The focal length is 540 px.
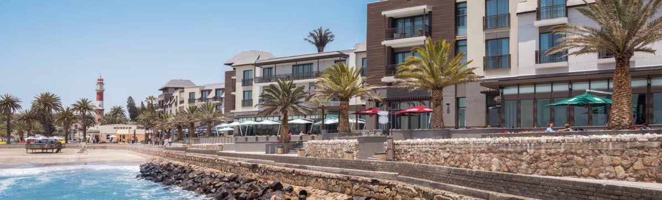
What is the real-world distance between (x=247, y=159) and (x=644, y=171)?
81.9 feet

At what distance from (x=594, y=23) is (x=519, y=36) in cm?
483

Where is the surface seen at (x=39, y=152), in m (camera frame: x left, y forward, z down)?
(37.45, 69.56, 6.71)

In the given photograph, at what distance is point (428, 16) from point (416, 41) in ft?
7.15

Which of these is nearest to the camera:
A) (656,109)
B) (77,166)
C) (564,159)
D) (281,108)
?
(564,159)

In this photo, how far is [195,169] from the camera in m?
42.5

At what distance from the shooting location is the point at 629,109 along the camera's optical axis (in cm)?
2089

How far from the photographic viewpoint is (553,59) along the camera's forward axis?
33.6 meters

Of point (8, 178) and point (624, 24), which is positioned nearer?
point (624, 24)

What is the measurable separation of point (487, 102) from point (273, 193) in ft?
59.2

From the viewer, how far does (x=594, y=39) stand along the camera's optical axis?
22312 mm

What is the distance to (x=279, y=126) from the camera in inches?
2341

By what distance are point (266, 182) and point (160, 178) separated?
13591 mm

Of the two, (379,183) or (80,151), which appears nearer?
(379,183)

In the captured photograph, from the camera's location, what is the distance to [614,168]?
52.1 ft

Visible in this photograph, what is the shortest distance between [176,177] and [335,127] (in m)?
19.1

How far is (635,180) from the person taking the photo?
15.4 m

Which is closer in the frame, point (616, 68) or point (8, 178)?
point (616, 68)

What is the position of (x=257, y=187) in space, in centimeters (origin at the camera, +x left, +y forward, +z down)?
(397, 2936, 472)

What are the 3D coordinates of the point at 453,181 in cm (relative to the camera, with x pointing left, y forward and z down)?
(-449, 1984, 299)

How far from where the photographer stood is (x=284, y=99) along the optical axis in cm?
4088

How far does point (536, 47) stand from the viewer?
113 feet

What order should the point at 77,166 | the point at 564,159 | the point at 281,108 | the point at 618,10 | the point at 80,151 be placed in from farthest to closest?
the point at 80,151
the point at 77,166
the point at 281,108
the point at 618,10
the point at 564,159
